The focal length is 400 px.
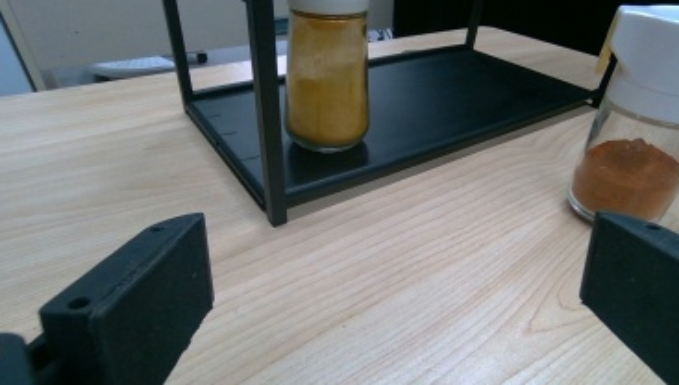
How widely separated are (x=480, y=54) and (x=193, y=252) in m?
0.672

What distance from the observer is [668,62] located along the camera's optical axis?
0.247 m

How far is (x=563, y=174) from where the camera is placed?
374 mm

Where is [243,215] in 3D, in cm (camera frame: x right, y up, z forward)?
(-7.5, -1.8, 31.8)

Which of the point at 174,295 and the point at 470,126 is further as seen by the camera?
the point at 470,126

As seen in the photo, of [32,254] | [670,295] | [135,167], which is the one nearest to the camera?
[670,295]

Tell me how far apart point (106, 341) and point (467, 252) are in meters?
0.259

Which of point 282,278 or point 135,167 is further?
point 135,167

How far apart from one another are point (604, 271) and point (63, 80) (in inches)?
70.43

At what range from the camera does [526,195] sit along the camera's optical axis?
1.137 feet

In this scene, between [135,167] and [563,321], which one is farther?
[135,167]

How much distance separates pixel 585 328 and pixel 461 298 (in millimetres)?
74

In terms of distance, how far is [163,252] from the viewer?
0.249 ft

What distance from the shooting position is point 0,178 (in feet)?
1.158

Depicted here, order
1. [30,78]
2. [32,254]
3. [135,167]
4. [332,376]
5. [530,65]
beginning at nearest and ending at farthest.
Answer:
1. [332,376]
2. [32,254]
3. [135,167]
4. [530,65]
5. [30,78]

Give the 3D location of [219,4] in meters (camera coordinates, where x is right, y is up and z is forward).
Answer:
(-0.410, 0.643, 1.405)

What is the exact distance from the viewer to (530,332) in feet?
0.754

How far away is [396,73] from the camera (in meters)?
0.570

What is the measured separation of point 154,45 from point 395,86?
1.218 metres

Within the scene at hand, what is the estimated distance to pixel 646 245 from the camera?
7.6cm

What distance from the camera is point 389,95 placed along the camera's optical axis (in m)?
0.498

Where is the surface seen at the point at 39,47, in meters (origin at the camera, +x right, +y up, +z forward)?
(-0.945, 0.458, 1.308)

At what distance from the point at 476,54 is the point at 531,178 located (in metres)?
0.360
